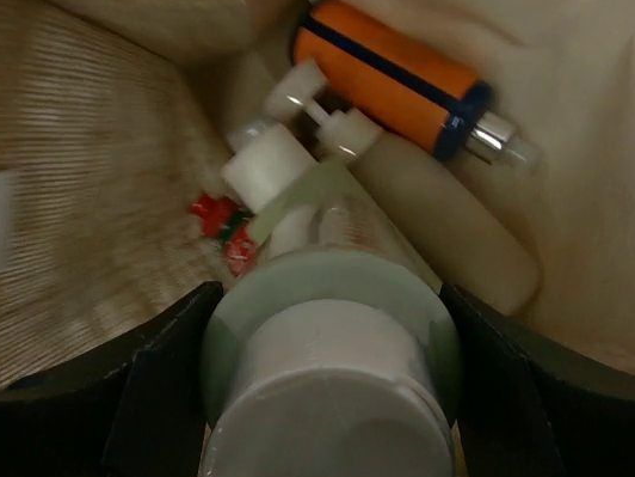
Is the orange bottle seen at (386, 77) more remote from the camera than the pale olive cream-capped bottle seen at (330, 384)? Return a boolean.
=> True
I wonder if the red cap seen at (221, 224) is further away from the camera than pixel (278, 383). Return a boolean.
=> True
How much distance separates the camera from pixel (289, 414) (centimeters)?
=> Approximately 8 centimeters.
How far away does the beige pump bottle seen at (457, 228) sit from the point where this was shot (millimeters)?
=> Roughly 275 millimeters from the viewpoint.
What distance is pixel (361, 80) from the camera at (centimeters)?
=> Around 29 centimeters.
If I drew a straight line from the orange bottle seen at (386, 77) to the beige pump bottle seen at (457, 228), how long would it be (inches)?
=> Estimated: 4 inches.
